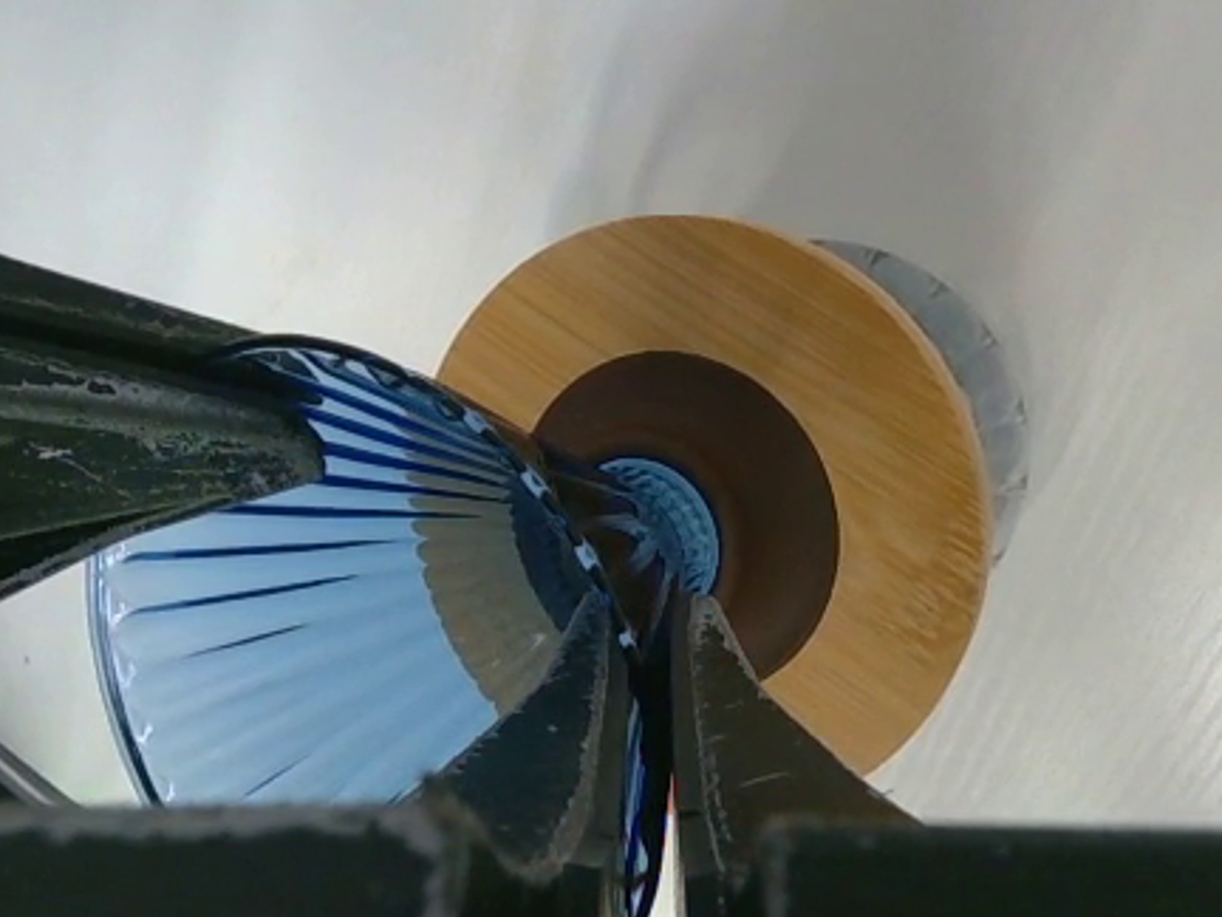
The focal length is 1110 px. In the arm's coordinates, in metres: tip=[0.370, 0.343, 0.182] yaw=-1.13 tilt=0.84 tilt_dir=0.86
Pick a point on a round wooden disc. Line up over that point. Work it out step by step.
Round wooden disc: at (742, 295)
Going straight down, the gripper lands at: (804, 537)
Gap right in the image ≈ -0.013 m
Gap up in the image ≈ 0.045 m
Image right, in the arm's axes = (cos(yaw), sin(yaw)) = (cos(-1.13), sin(-1.13)) = (0.427, -0.904)
Image up, in the arm's axes = (-sin(yaw), cos(yaw)) = (0.904, 0.427)
Move = gap right × image right + gap up × image up = -0.013 × (0.427, -0.904) + 0.045 × (0.904, 0.427) = (0.035, 0.031) m
New position = tip + move = (0.370, 0.343) + (0.035, 0.031) = (0.405, 0.374) m
Distance to move = √(0.035² + 0.031²) = 0.047 m
Lined up before the move (within 0.02 m)? 0.047 ≥ 0.02, so no
